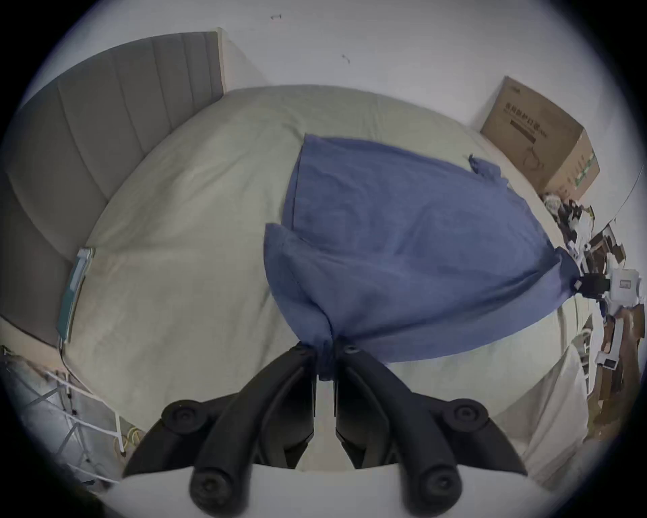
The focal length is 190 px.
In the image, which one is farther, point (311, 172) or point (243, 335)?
point (311, 172)

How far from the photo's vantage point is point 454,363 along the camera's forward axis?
6.26 inches

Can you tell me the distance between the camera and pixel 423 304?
17.9 centimetres

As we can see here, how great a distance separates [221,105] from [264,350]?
2.569 ft

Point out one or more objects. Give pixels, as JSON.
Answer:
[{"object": "grey padded headboard", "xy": [87, 140]}]

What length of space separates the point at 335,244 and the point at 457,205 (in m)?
0.233

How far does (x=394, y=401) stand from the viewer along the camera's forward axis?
0.051 m

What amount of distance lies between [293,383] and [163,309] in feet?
0.589

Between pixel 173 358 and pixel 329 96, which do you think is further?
pixel 329 96

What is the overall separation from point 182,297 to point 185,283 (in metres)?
0.016

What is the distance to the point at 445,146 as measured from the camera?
1.340ft

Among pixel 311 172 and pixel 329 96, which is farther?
pixel 329 96

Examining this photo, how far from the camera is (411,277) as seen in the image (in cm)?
19.4

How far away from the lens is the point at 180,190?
0.227m

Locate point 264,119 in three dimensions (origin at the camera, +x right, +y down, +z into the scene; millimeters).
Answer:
(-144, -343, 371)

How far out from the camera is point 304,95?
0.523 meters

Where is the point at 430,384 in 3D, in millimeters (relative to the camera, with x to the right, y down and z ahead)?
(110, 128, 150)

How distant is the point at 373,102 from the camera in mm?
559
